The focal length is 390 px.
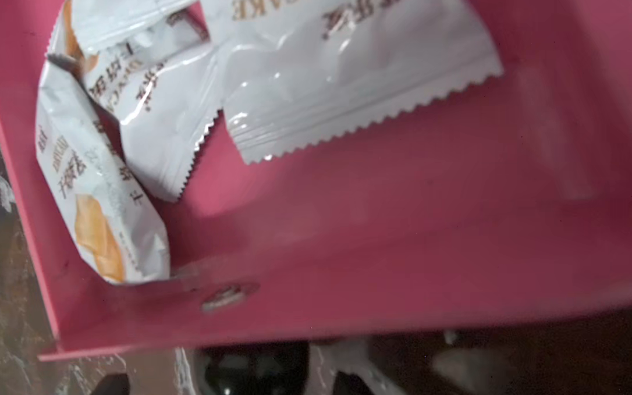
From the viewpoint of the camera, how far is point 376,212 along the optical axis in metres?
0.099

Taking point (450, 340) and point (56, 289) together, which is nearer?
point (450, 340)

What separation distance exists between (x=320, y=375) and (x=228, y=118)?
78mm

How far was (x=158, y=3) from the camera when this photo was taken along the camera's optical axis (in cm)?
9.6

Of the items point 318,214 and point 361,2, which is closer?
point 361,2

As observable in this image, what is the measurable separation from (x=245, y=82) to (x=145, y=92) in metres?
0.039

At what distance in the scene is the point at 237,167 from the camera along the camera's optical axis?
11.4 centimetres

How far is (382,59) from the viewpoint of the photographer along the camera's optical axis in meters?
0.078

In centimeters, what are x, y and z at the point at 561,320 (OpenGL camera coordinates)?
(4.7, -2.2, -9.2)

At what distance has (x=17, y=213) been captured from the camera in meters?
0.229

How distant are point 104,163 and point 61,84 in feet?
0.101

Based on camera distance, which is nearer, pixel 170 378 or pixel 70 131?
pixel 70 131

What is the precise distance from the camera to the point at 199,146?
114mm

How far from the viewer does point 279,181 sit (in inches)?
4.27

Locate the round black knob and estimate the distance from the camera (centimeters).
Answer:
(250, 389), 8.9 centimeters

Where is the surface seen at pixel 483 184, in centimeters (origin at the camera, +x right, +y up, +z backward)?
(3.2, 0.3, -8.9)

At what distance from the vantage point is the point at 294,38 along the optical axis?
0.078 metres

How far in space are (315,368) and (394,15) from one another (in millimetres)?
93
